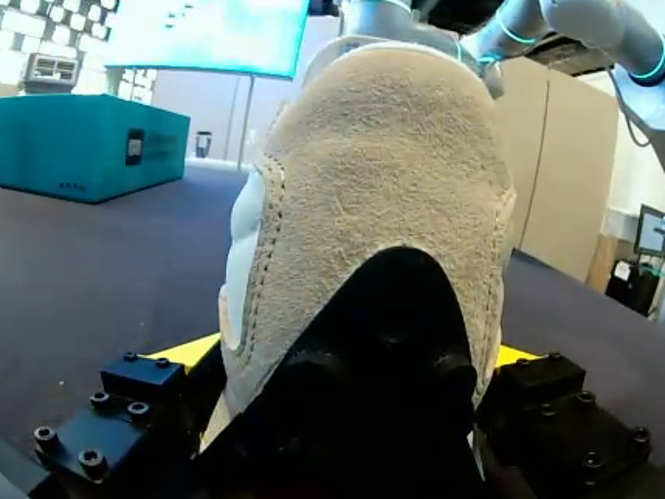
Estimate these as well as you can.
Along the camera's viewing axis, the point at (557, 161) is 202.9cm out.
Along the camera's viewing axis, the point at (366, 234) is 7.1cm out.
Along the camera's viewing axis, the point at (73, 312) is 13.7cm out.
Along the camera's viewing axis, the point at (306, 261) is 7.2cm out.
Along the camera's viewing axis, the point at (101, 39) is 320.9cm out.
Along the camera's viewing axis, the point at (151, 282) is 19.7cm out.
